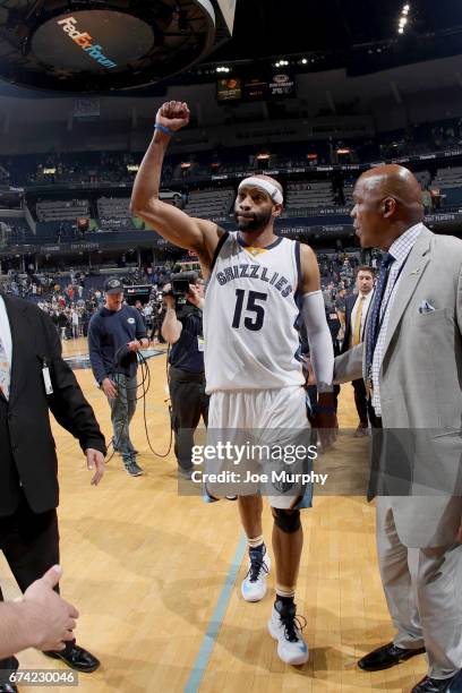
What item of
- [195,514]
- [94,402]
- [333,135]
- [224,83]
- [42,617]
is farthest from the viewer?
[333,135]

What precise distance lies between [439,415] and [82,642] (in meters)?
2.15

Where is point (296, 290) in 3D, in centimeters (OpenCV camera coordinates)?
(32, -28, 286)

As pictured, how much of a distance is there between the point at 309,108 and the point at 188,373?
127 feet

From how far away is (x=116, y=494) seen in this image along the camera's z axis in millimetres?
5379

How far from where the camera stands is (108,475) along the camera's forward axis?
6023 mm

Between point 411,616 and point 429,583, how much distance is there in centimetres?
53

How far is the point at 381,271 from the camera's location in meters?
2.47

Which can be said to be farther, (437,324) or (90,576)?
(90,576)

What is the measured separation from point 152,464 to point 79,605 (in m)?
3.10

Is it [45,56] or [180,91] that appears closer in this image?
[45,56]

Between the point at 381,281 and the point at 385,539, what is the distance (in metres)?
1.17

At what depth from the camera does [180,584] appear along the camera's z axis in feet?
11.5

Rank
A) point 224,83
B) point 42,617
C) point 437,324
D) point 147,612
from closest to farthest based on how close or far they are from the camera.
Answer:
1. point 42,617
2. point 437,324
3. point 147,612
4. point 224,83

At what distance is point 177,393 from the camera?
5.59 metres

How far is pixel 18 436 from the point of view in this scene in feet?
7.86

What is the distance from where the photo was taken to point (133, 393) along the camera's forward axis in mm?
6277

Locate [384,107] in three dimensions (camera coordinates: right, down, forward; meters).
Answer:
(10.58, -16.52, 39.50)

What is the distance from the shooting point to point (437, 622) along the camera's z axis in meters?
2.21

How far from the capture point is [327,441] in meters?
2.86

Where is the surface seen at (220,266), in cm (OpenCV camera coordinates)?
(-5, -40, 288)

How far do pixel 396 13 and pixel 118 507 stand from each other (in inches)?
1257
